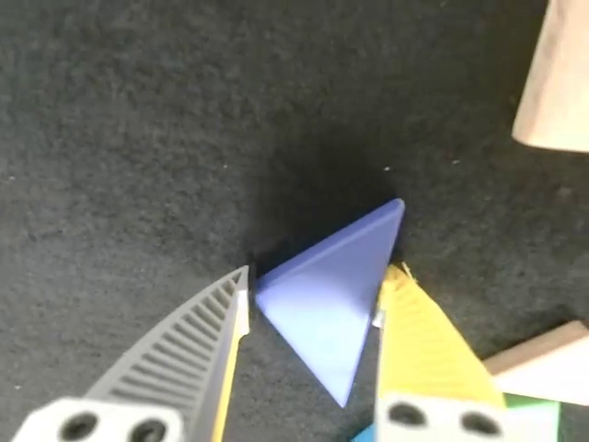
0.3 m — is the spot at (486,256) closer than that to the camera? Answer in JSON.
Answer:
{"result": true}
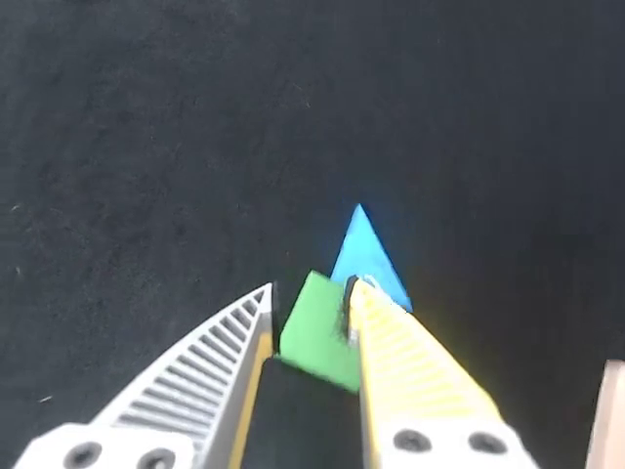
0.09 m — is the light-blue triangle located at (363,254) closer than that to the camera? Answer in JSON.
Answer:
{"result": false}
